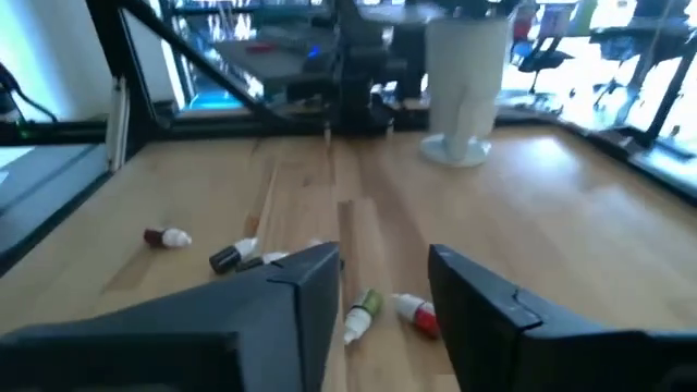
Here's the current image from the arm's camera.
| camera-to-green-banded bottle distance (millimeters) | 268 |
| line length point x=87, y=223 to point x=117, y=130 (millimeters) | 190 |
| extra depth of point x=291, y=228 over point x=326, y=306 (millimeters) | 306 |
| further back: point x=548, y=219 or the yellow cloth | not in view |
